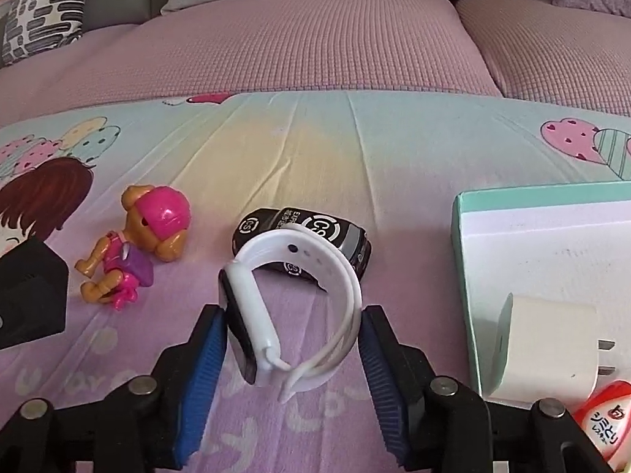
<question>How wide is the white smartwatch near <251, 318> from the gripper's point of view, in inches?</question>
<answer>1.5 inches</answer>
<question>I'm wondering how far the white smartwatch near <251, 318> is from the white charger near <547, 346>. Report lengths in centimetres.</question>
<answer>11.0 centimetres</answer>
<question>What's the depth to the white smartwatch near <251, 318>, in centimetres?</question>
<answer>10.8 centimetres</answer>
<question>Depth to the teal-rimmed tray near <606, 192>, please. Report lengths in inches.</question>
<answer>6.0 inches</answer>
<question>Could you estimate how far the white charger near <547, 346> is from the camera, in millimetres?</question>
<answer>111 millimetres</answer>
